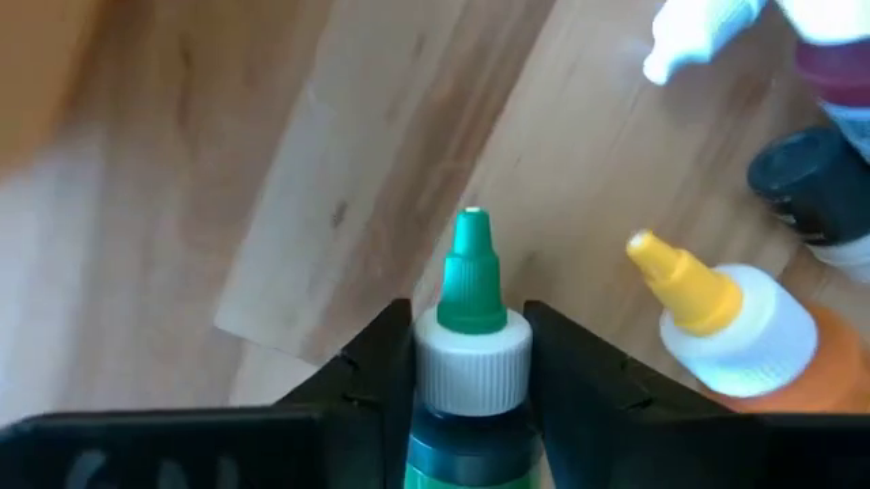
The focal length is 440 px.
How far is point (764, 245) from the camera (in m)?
0.12
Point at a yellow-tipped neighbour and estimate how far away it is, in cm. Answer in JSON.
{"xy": [726, 319], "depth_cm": 9.1}
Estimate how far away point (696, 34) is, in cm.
8.8
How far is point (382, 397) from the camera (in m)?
0.06
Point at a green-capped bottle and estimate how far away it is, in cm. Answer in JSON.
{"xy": [471, 326], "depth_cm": 9.0}
